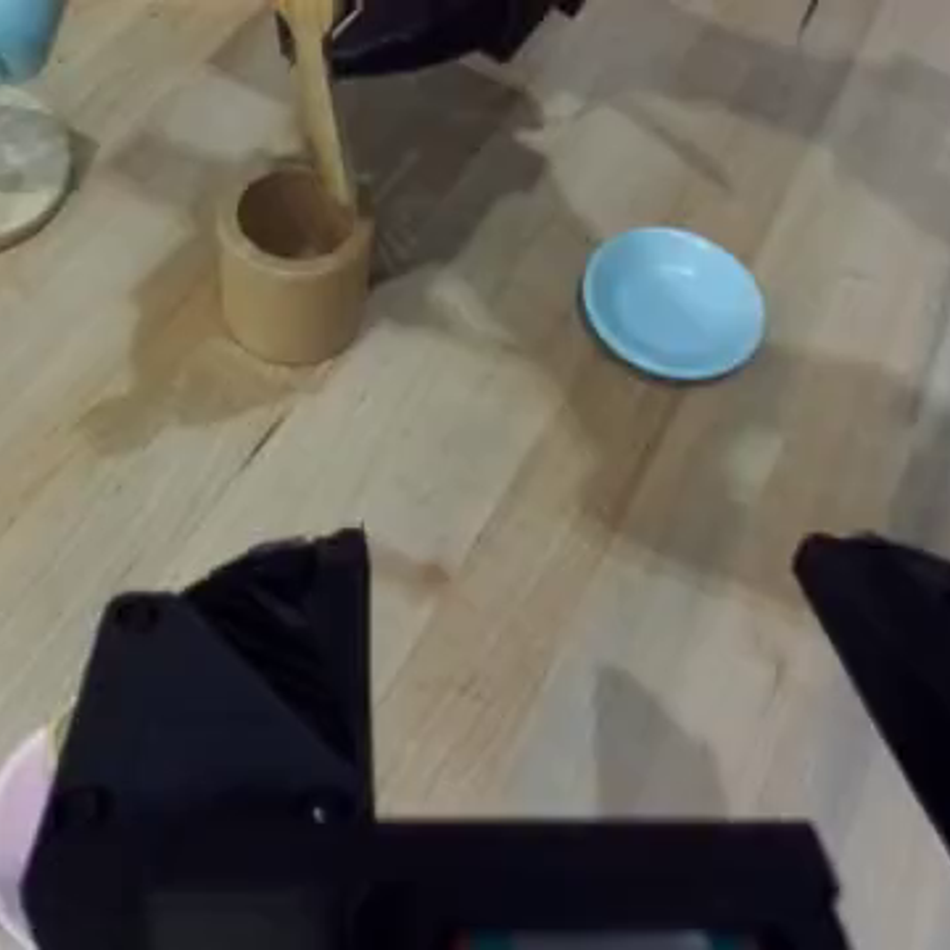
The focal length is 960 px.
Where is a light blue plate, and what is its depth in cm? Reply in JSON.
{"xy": [676, 312], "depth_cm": 41.8}
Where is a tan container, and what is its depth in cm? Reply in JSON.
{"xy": [296, 222], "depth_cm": 38.2}
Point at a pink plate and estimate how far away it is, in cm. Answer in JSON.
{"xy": [14, 806], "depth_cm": 29.9}
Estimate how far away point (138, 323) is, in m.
0.39
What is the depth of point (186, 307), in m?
0.40
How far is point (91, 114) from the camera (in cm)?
44.3
